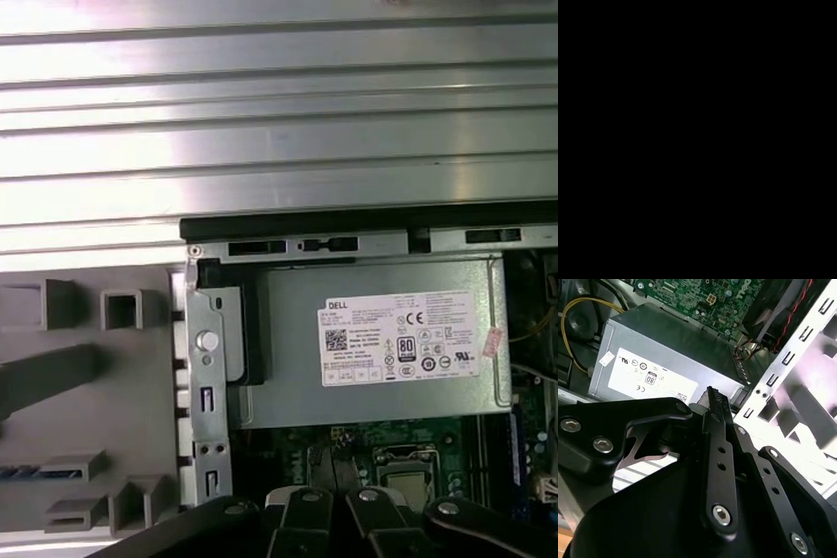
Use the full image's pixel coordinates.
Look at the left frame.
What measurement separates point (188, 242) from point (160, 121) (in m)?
0.216

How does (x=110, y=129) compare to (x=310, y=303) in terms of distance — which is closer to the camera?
(x=310, y=303)

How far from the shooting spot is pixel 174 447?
374 mm

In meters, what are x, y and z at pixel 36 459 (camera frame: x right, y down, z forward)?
(-0.195, 0.145, 0.375)

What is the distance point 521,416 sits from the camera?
32.6cm

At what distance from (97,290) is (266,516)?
1.031 ft

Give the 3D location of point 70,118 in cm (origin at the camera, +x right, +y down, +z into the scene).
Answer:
(-17.4, -13.5, 39.3)

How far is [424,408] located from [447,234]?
3.34 inches

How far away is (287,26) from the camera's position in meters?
0.391

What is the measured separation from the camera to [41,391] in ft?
0.971

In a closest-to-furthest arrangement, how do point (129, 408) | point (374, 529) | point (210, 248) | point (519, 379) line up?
point (374, 529)
point (210, 248)
point (519, 379)
point (129, 408)

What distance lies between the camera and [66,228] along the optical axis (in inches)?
15.33

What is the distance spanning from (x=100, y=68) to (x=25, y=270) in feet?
0.592

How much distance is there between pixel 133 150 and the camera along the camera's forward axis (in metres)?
0.390

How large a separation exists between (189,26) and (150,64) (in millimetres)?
46

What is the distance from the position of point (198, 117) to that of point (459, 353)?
0.287m

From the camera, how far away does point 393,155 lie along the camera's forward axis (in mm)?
383

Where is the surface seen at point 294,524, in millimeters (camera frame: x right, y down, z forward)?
(3, 51, 94)

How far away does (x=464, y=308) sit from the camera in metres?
0.220

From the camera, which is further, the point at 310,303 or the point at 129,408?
the point at 129,408

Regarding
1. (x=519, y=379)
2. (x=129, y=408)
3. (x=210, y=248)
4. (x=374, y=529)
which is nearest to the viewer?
(x=374, y=529)

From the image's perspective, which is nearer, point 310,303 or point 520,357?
point 310,303

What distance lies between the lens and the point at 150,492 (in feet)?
1.120
